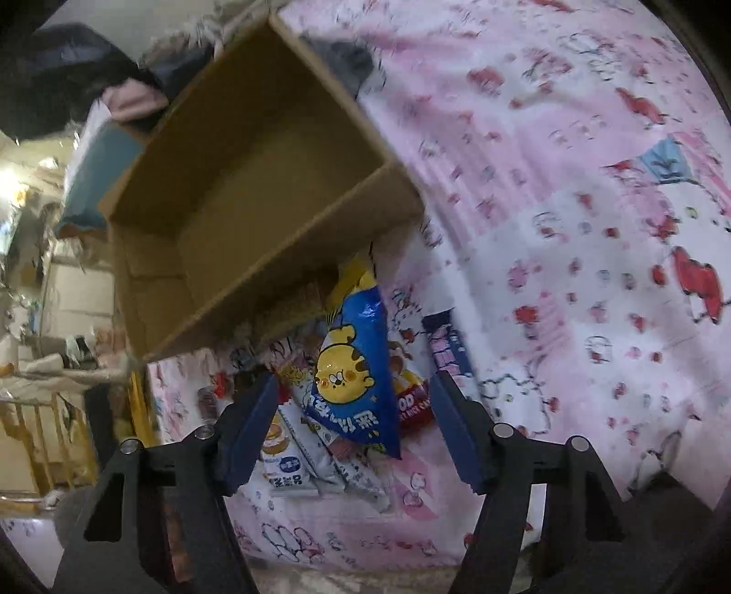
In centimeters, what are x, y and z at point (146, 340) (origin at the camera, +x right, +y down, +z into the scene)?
(-21.4, 3.8, 23.1)

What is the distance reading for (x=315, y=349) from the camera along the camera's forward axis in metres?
0.22

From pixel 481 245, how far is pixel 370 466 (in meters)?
0.17

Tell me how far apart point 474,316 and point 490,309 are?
0.01 m

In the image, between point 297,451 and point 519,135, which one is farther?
point 297,451

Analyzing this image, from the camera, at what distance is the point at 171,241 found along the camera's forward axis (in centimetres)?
30.6

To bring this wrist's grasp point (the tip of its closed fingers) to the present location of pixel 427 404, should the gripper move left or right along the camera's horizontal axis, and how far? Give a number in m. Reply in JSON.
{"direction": "right", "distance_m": 0.043}

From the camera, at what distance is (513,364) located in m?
0.15

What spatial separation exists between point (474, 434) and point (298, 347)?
17.9cm

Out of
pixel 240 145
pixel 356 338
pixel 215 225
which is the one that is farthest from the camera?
pixel 215 225

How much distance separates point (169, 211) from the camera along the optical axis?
283 mm

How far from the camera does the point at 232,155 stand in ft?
0.85

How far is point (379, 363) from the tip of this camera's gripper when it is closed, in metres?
0.02

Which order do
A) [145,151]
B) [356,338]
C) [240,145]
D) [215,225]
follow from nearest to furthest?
1. [356,338]
2. [145,151]
3. [240,145]
4. [215,225]

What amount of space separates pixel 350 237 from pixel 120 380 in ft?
5.70

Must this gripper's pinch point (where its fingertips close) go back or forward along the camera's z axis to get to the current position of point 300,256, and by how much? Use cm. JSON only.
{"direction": "forward", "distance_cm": 2.7}

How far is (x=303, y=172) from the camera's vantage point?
23.0cm

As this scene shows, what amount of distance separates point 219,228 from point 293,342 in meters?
0.16

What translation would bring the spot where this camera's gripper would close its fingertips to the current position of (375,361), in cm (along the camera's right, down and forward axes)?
(1.0, -0.8, 1.1)

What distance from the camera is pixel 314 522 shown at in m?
0.19

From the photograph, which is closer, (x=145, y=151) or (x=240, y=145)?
(x=145, y=151)

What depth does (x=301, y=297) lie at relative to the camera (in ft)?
0.74

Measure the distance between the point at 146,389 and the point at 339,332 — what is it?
1.72 meters

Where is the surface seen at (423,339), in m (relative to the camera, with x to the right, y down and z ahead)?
(0.045, 0.023, 0.177)

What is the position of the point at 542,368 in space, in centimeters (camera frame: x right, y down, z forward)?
(11.3, 3.8, 13.8)

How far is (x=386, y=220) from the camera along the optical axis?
0.574 ft

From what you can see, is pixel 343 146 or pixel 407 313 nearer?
pixel 407 313
